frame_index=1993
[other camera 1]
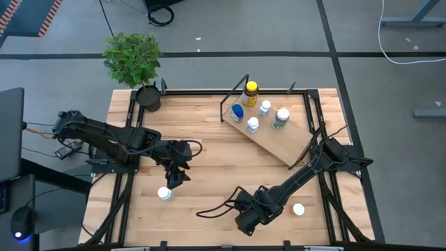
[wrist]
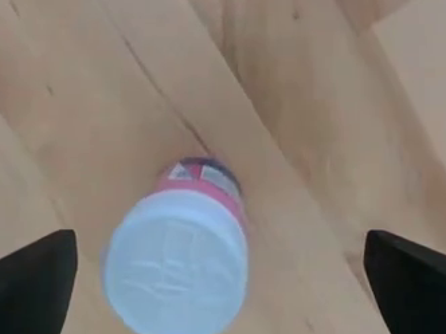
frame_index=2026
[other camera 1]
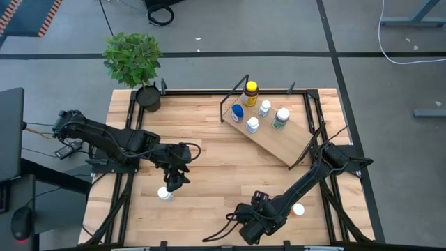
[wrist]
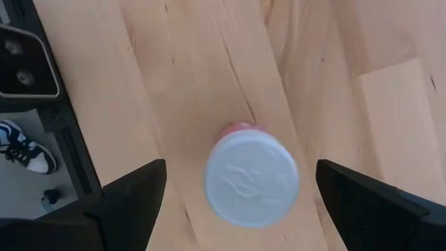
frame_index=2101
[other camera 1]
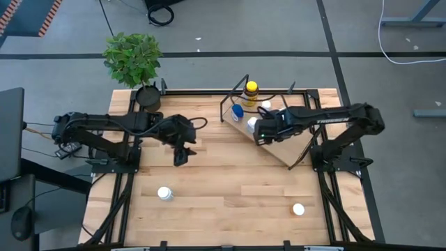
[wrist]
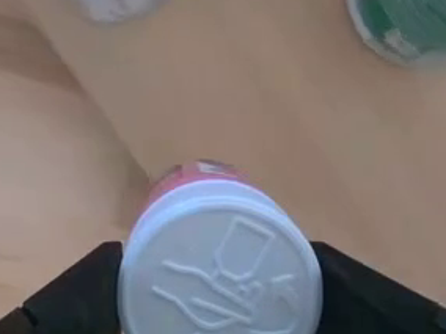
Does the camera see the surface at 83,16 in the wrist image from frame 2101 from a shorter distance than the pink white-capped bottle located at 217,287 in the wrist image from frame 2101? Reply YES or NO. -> NO
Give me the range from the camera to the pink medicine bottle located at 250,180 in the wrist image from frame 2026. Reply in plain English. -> 9 cm.
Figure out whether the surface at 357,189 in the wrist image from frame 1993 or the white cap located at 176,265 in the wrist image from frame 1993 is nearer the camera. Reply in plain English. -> Going with the white cap located at 176,265 in the wrist image from frame 1993.
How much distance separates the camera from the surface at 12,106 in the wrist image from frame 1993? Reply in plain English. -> The camera is 18 cm from the surface at 12,106 in the wrist image from frame 1993.
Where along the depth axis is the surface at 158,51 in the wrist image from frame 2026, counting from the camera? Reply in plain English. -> 16 cm or so.
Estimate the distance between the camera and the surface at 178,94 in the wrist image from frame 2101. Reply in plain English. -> Its depth is about 22 cm.
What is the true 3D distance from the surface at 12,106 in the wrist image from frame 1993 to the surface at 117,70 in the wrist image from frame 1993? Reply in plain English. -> It's about 5 cm.
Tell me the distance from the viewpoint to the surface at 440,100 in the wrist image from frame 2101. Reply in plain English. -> Approximately 24 cm.
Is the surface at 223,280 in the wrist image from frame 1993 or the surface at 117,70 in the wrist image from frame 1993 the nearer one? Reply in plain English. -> Going with the surface at 223,280 in the wrist image from frame 1993.
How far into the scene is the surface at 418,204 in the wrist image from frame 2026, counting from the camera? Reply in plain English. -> Approximately 7 cm.
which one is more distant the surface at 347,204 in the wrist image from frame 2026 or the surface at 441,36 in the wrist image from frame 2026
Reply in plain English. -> Farther: the surface at 441,36 in the wrist image from frame 2026
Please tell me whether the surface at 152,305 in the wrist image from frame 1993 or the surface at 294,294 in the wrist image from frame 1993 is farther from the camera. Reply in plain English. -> Farther: the surface at 294,294 in the wrist image from frame 1993
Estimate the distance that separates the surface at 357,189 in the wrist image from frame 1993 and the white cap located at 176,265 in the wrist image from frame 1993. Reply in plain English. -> 10 cm
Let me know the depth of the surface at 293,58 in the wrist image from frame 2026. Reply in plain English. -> 16 cm, roughly.
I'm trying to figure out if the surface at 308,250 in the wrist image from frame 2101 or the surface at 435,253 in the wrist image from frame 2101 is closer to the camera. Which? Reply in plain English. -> The surface at 308,250 in the wrist image from frame 2101 is nearer the lens.
